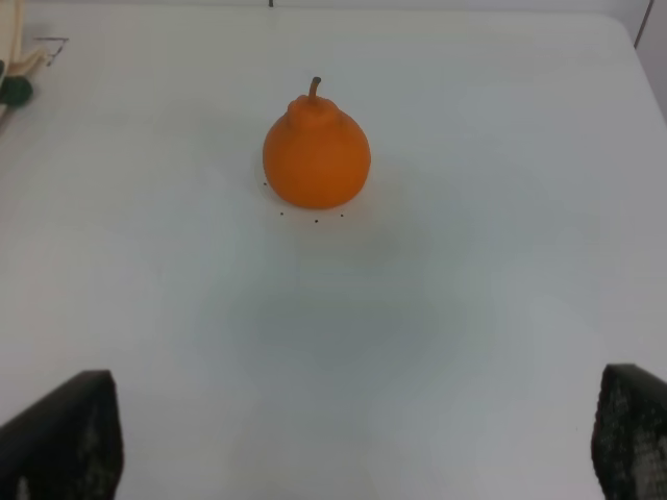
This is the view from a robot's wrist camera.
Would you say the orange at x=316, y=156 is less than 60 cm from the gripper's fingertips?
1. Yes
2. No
1. Yes
